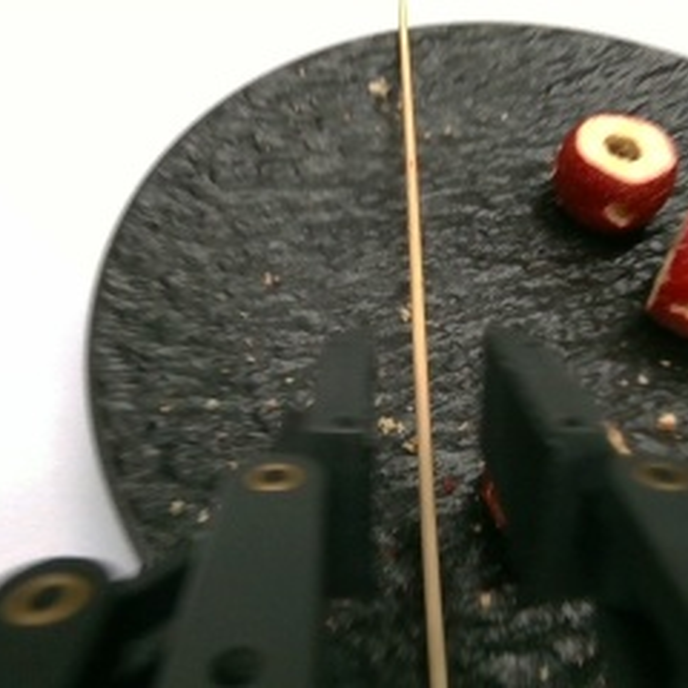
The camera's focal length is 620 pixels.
**Question:** Between saying the fruit at 614,164 is on the photo's right and saying it is on the photo's left, which is the mistake, the second or the first?
(a) the first
(b) the second
**Answer:** b

**Question:** If the two vertical halves of the frame changed places, would the fruit at 614,164 be found to the left of the centre line?
(a) no
(b) yes
**Answer:** b

